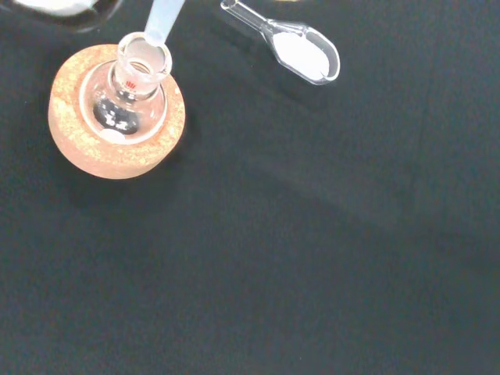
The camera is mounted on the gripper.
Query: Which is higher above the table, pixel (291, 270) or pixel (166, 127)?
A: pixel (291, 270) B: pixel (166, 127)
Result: B
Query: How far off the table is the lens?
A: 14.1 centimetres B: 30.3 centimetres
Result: B
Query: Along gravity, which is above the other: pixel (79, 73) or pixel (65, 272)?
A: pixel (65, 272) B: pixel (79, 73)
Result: B
